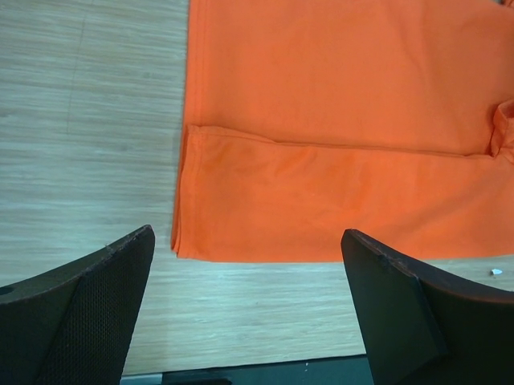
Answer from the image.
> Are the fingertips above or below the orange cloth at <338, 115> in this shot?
below
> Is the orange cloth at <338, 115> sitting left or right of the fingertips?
right
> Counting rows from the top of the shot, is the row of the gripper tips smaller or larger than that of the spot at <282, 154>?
larger
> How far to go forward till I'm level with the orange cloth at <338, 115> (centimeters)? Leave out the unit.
19.5
